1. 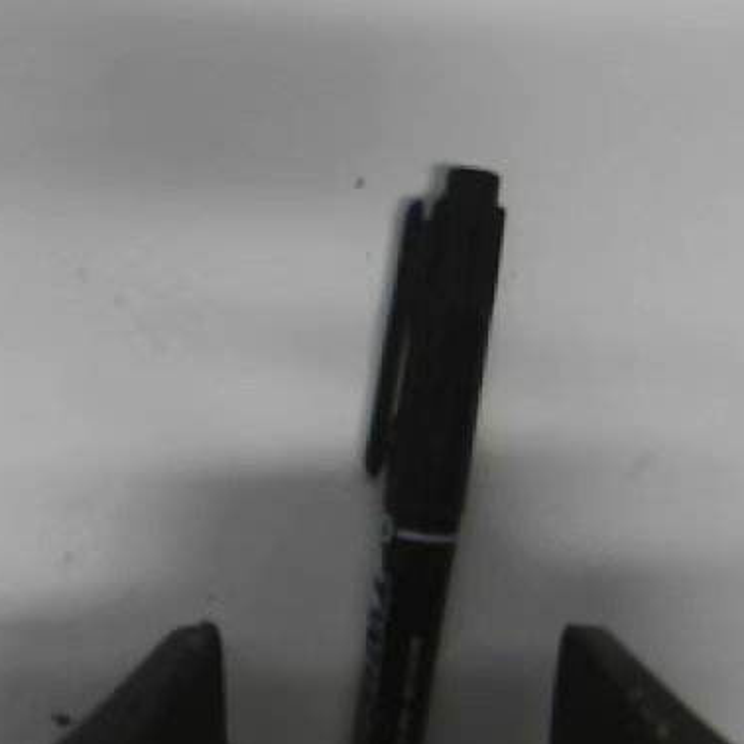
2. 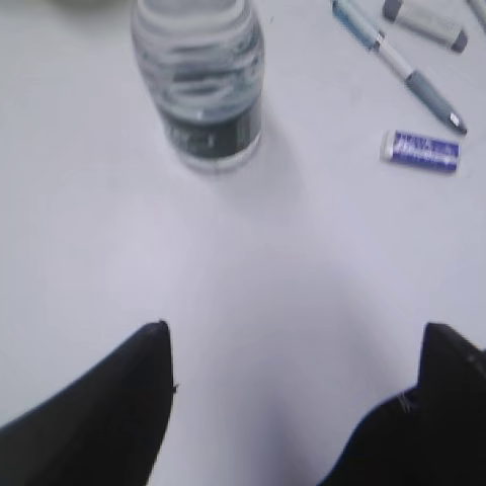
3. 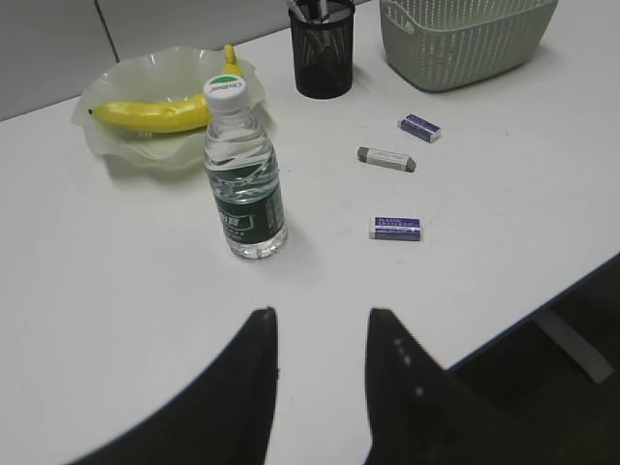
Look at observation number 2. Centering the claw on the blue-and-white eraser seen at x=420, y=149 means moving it 84 mm right and 5 mm up.
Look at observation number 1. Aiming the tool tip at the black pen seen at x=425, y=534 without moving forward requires 5 mm right and 16 mm up.
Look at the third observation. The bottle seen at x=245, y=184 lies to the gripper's left.
